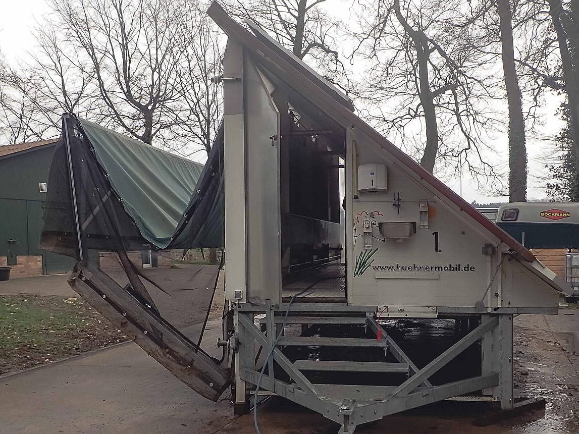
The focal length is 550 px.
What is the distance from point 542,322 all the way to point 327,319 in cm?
819

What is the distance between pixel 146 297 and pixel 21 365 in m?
3.24

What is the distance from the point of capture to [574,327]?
10.5m

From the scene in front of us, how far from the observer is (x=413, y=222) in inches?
189

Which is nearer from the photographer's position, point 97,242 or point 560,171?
point 97,242

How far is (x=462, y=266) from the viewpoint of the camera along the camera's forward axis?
476cm

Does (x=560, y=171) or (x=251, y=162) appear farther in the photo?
(x=560, y=171)

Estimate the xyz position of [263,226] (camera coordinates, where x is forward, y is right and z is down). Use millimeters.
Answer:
(4931, -230, 88)

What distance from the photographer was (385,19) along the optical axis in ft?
65.7

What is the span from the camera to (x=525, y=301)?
4.68m

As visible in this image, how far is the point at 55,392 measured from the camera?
608 cm

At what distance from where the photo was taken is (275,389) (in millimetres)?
4768

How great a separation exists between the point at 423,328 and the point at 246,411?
3.95 metres

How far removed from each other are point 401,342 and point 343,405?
10.1 ft

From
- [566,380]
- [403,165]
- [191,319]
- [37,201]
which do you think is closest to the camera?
[403,165]

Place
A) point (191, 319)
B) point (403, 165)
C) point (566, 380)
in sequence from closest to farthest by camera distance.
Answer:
1. point (403, 165)
2. point (191, 319)
3. point (566, 380)

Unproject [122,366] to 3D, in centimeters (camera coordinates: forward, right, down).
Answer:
(740, -225, 201)

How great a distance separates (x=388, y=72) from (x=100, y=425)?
17.8m

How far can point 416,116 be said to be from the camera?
68.5 feet

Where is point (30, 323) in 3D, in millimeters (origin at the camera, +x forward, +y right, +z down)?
(9714, -4587, 1888)

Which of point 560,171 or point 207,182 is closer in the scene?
point 207,182

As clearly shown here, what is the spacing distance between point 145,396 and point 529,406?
3.90m

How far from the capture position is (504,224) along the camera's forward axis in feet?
50.1
